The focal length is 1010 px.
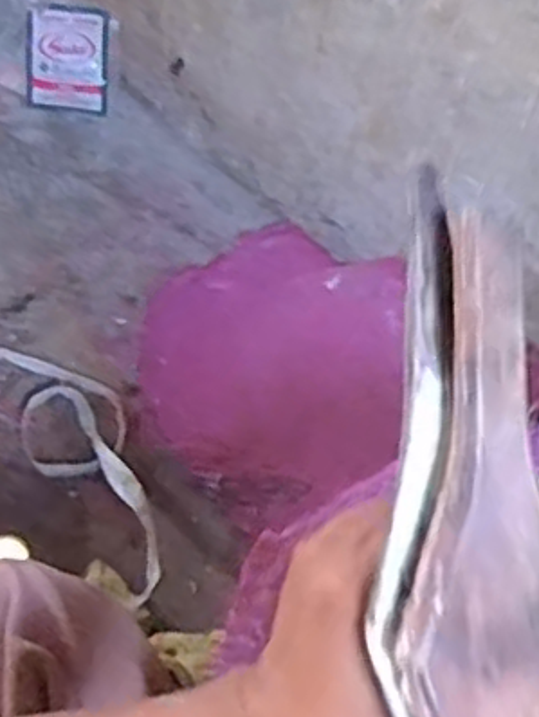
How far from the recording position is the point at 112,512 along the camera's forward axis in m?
0.836

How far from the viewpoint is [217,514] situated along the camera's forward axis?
2.789 feet

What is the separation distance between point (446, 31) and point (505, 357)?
53.7 centimetres

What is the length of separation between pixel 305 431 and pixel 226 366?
9.5 cm

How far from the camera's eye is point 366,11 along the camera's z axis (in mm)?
841

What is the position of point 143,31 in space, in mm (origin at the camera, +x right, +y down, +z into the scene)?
(-141, -364, 1086)

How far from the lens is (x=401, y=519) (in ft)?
1.125

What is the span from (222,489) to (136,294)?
222 millimetres

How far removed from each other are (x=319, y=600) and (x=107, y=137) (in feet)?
2.731

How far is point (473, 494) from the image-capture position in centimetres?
32.8

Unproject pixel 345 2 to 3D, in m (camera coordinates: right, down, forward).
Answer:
(0.067, -0.312, 0.856)

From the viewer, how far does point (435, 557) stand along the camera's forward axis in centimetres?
32.7

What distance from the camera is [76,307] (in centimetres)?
95.8

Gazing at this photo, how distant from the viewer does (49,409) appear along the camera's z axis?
87.2cm

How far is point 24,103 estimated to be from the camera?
117.4 centimetres

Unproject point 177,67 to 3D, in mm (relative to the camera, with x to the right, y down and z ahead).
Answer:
(-100, -316, 1065)
